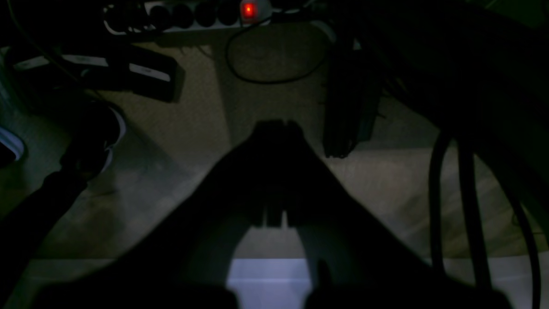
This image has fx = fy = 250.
Operator: Does the photo show a power strip? True or false?
Robot: True
Operator: Find the lit red switch. Give the pixel, then the depth in meters.
Robot: (249, 10), 0.434 m
Operator: Distance from the surface at (493, 240) to the surface at (412, 222)?
Robot: Approx. 0.375 m
Operator: checking depth order, the surface at (137, 198) or the surface at (104, 230) nearer the camera?
Robot: The surface at (137, 198)
